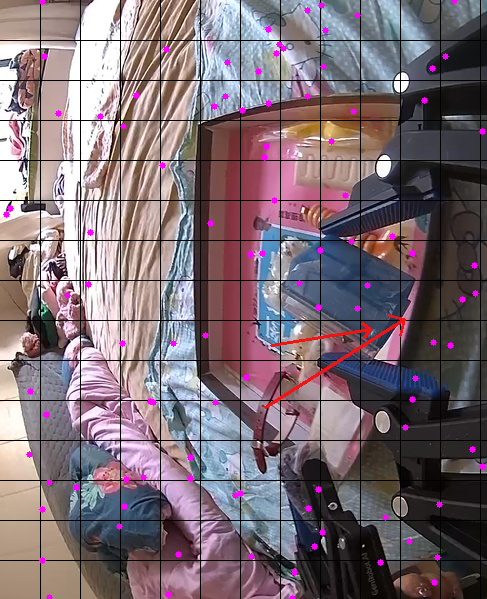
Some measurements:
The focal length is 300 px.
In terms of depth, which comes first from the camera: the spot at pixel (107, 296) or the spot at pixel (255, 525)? the spot at pixel (255, 525)
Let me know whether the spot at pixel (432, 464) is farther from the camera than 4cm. yes
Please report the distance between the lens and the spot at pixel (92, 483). 56.8cm
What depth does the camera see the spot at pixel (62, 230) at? 204.2cm
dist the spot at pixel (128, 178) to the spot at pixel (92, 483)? 72.3cm
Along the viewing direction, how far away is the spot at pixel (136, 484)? 58.6cm
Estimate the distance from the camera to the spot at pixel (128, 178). 53.3cm
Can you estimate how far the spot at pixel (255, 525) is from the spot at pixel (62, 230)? 240.5cm
